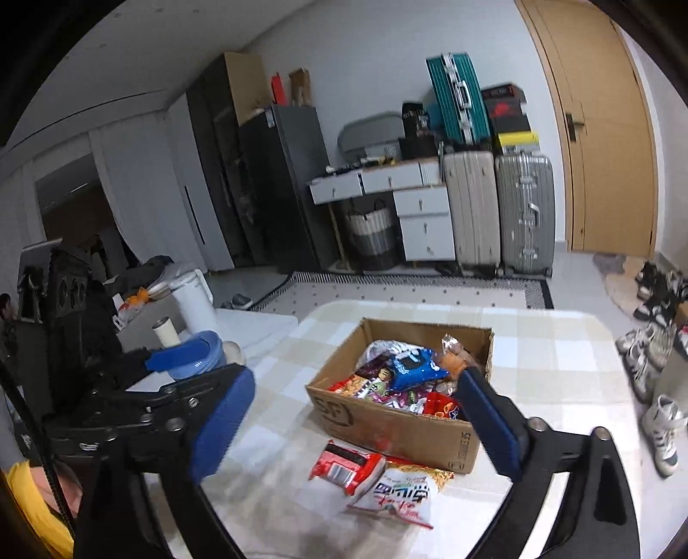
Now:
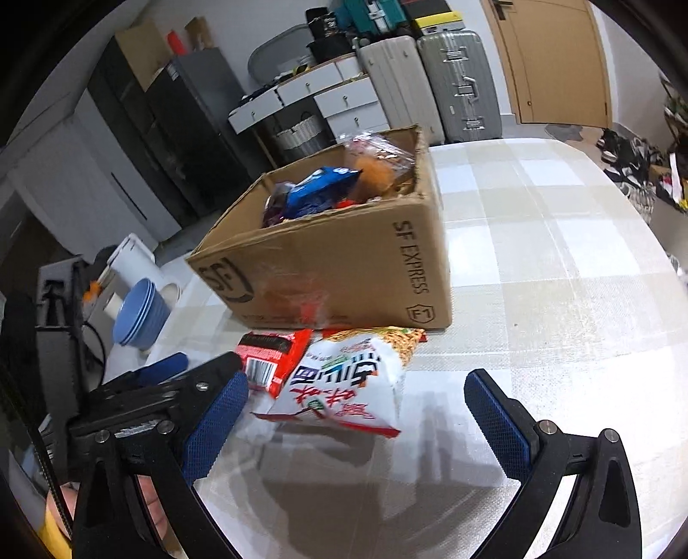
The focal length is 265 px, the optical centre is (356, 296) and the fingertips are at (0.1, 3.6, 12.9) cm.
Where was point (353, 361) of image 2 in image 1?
[414, 488]
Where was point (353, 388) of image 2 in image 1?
[413, 503]
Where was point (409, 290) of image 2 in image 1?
[455, 455]
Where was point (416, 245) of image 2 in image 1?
[469, 442]
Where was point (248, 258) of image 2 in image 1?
[361, 411]
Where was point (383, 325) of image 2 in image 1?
[432, 467]
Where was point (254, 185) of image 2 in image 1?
[353, 321]
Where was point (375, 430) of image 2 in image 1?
[420, 524]
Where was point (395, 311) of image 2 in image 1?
[441, 461]
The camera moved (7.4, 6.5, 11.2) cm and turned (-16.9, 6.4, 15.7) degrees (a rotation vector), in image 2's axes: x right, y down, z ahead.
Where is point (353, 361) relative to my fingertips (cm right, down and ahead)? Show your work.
Match in image 1: (414, 488)
Lens distortion: too large to triangulate
Estimated depth ≈ 14.4 cm
Right of the camera = (x - centre x) * depth / focal length = (353 - 356) * 14.4 / 265 = -0.2 cm
Down from the camera = (y - centre y) * depth / focal length = (361 - 296) * 14.4 / 265 = 3.5 cm
Offset = (right, down, depth) - fingertips = (-0.2, 3.5, 14.4) - (0.1, 3.6, 12.9) = (-0.3, -0.1, 1.5) cm
Would closing now pinch that exact spot? maybe
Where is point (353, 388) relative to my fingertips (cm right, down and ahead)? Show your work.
Match in image 1: (413, 503)
Lens distortion: too large to triangulate
Estimated depth ≈ 12.9 cm
Right of the camera ≈ -0.1 cm
Down from the camera ≈ 4.7 cm
Offset = (right, down, depth) - fingertips = (-0.1, 4.7, 12.9) - (0.1, 3.6, 12.9) = (-0.2, 1.1, 0.0) cm
Would closing now pinch that exact spot? maybe
